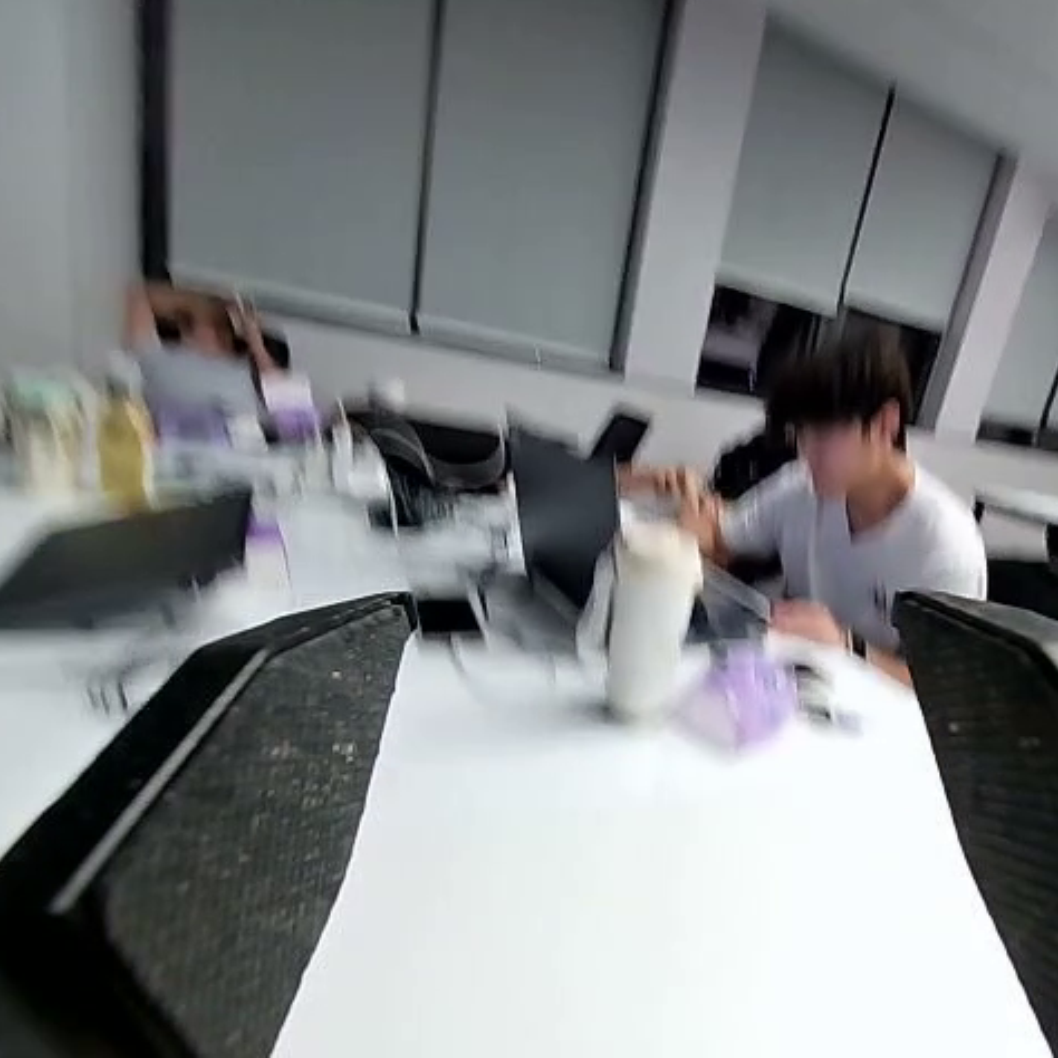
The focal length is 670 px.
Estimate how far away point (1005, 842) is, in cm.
6.9
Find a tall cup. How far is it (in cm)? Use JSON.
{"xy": [655, 556], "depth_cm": 61.8}
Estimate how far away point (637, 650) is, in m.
0.642
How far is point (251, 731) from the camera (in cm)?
6.2
